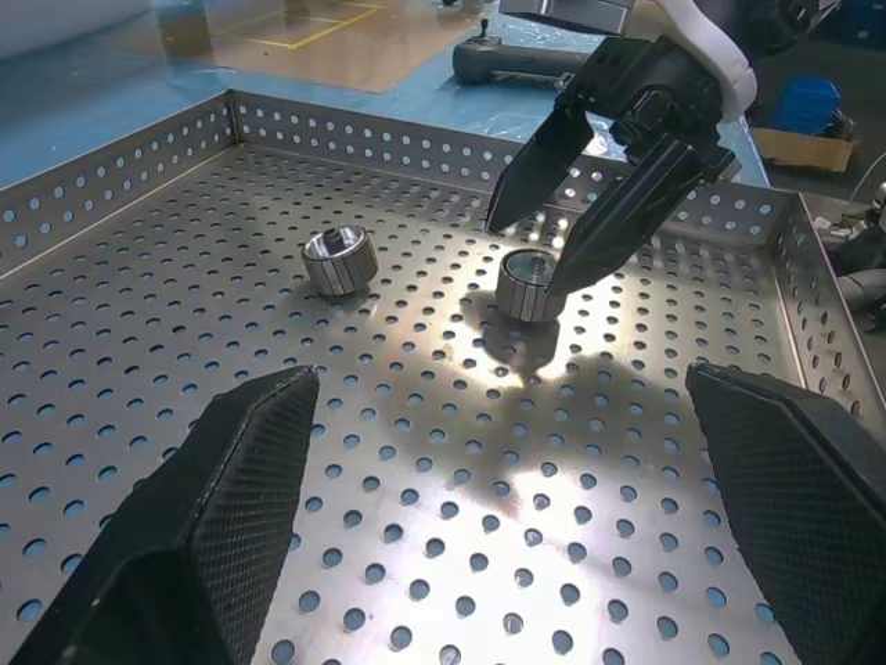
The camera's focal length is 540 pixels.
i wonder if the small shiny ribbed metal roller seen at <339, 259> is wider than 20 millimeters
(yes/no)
Yes.

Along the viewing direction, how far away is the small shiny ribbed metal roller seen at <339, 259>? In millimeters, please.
259 millimeters.

